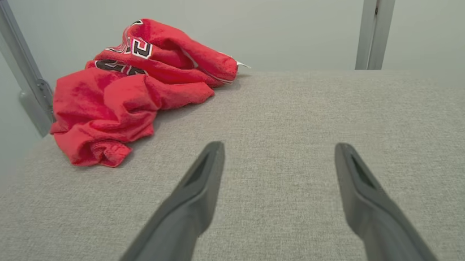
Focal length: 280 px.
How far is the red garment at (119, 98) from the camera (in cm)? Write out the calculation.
Actual size ≈ 20.3 cm
Edges: (57, 144), (196, 42)
Size in the image = √((196 − 57)² + (144 − 42)²) = 172 px
Distance = focal length × actual size ÷ size in the image = 280 × 20.3 ÷ 172 = 33.0 cm
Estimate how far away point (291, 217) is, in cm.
21.8
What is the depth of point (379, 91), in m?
0.382
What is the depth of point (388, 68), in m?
0.769
